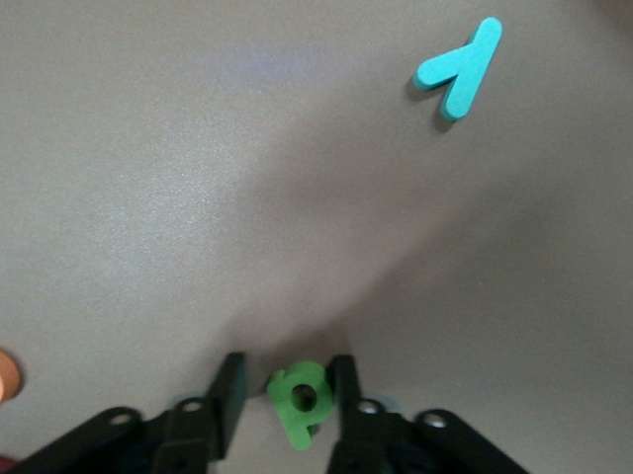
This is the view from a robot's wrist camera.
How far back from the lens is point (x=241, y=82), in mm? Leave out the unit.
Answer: 142
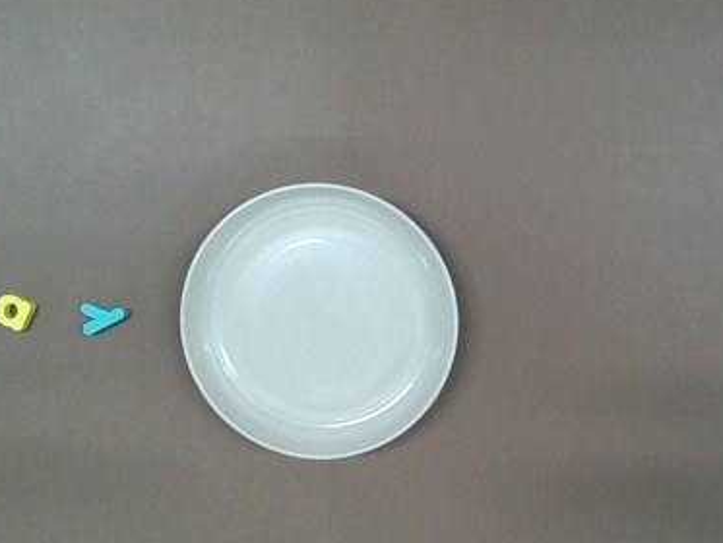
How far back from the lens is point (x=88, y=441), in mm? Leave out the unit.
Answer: 586
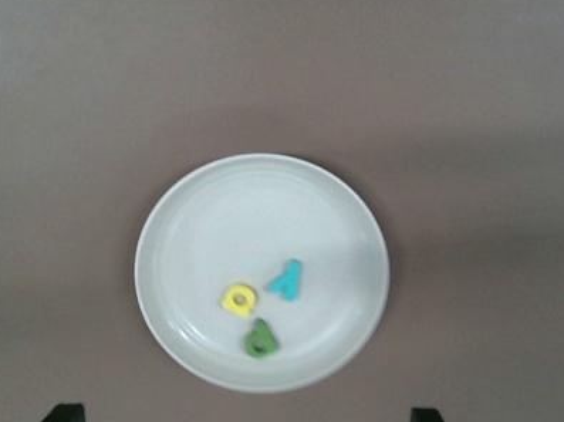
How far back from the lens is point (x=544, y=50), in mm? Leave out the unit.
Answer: 417
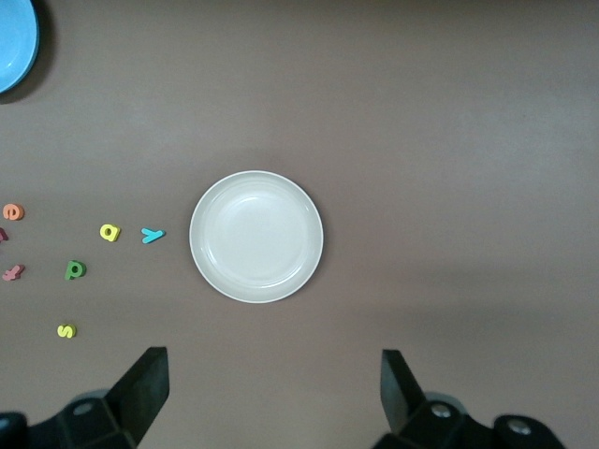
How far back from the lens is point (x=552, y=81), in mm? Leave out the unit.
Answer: 523
